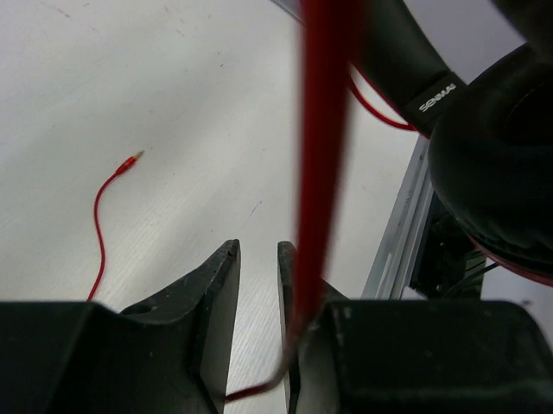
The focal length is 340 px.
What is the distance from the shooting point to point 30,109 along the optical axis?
0.33 metres

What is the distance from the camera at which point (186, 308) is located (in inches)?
2.98

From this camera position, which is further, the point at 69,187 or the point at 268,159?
the point at 268,159

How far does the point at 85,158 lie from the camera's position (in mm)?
330

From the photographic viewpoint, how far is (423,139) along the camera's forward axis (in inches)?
21.93

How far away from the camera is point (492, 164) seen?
0.241 ft

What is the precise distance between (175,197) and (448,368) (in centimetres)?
34.0

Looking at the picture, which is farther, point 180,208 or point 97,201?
point 180,208

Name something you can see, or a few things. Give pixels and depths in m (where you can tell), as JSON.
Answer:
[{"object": "black-padded earcup", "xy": [501, 172], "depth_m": 0.071}, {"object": "thin red cable", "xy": [325, 129]}]

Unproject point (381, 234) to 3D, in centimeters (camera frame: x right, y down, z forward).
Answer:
(14.3, 3.1, 43.5)

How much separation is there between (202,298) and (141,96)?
36.0cm

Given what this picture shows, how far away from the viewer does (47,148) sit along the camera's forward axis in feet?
1.05

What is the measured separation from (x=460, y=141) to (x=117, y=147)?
0.34 meters

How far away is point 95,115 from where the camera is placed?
1.160 feet

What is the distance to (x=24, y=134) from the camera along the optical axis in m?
0.32

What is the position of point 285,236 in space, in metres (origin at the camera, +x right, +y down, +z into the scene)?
(0.017, 0.030, 0.380)

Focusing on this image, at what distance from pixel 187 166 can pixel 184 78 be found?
0.12m
